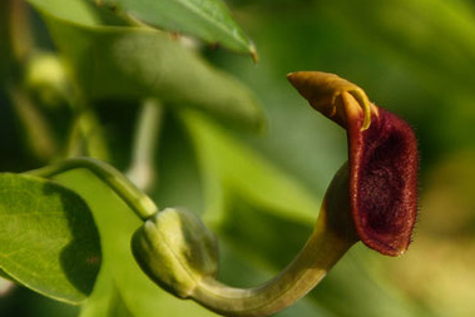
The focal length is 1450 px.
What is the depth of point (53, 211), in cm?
16.7
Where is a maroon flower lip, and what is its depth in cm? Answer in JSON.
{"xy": [371, 159], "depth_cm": 16.1}
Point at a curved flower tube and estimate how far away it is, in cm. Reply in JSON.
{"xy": [337, 224], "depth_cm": 16.3}
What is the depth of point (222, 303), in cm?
16.9
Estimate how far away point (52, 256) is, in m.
0.164
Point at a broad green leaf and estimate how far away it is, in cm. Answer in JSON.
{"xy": [149, 70], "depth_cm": 20.3}
